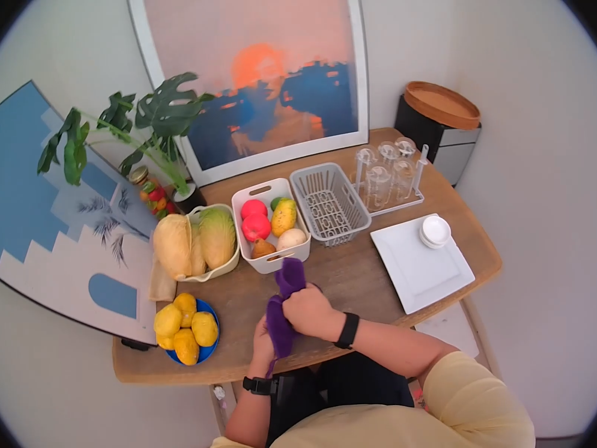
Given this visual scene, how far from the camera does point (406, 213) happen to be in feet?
2.165

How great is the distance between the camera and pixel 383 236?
0.587 metres

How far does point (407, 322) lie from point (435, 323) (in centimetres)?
98.0

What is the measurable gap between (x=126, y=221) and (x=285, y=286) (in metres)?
0.588

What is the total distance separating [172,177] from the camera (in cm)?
68.5

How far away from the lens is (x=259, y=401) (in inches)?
13.39

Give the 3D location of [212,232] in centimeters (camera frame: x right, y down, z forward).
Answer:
(-21.9, 2.0, 55.8)

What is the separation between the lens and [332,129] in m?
0.816

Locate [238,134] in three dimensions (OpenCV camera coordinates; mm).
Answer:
(-212, -316, 747)

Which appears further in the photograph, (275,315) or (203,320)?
(203,320)

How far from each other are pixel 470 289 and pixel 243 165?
87.0 centimetres

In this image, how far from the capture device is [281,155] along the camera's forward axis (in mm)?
846

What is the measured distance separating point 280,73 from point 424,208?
25.08 inches

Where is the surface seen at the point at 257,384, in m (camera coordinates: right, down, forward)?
(-0.078, 0.301, 0.349)

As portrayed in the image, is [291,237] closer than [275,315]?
No

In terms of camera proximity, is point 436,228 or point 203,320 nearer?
point 203,320

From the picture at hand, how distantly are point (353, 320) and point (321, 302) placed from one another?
6.1 centimetres

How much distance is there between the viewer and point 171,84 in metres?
0.362

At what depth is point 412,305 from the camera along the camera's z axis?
1.578 ft

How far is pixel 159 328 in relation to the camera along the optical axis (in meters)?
0.424

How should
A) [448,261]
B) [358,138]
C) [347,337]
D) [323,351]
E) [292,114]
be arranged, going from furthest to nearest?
[358,138], [292,114], [448,261], [323,351], [347,337]

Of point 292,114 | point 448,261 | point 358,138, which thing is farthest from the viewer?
point 358,138

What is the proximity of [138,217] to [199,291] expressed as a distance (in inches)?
13.64
